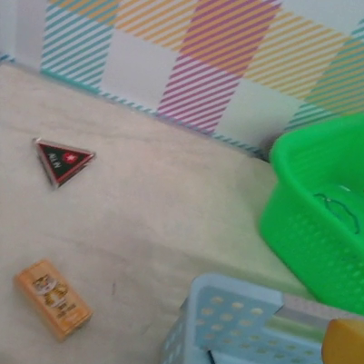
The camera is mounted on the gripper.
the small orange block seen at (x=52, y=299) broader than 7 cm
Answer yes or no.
No
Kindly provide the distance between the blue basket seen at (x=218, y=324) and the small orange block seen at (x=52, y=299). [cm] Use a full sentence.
As the crow flies, the blue basket seen at (x=218, y=324) to the small orange block seen at (x=52, y=299) is 12.1 cm.
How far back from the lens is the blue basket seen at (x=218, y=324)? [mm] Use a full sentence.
From the viewpoint of this photo, the blue basket seen at (x=218, y=324) is 254 mm away.
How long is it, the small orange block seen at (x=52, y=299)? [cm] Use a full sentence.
Measured along its longest side, the small orange block seen at (x=52, y=299) is about 6.0 cm.
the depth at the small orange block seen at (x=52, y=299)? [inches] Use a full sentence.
The distance between the lens and the small orange block seen at (x=52, y=299) is 10.3 in.
